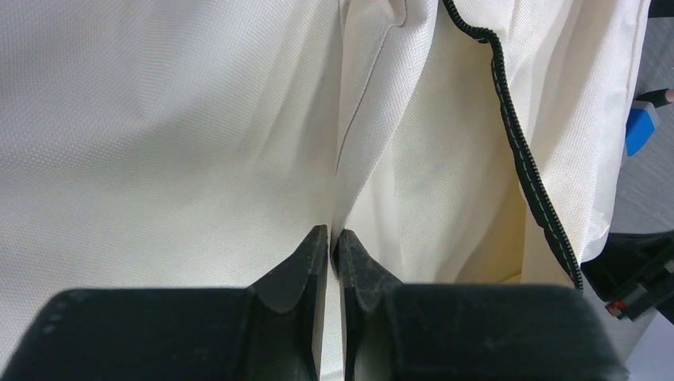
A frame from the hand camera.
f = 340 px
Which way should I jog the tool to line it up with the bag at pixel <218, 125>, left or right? Left.
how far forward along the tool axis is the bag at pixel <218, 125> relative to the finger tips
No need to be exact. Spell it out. Thirty-five millimetres.
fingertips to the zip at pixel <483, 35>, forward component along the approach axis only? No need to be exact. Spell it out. Sixty-nine millimetres.
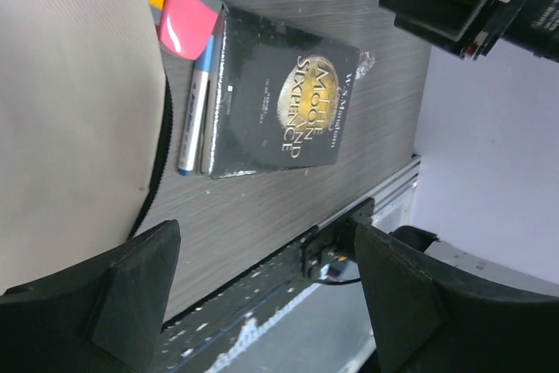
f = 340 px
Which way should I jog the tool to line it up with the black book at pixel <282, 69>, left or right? Right.
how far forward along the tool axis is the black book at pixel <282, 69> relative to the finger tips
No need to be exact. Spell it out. Two hundred twenty-four millimetres.
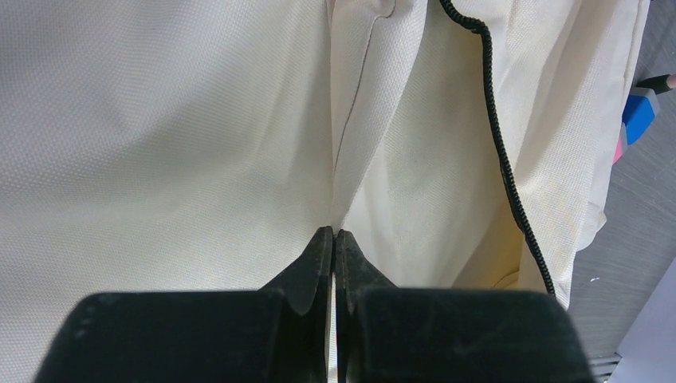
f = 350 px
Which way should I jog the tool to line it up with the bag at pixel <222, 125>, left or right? Left.
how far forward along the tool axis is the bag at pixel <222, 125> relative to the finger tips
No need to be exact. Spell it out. Thirty-one millimetres.
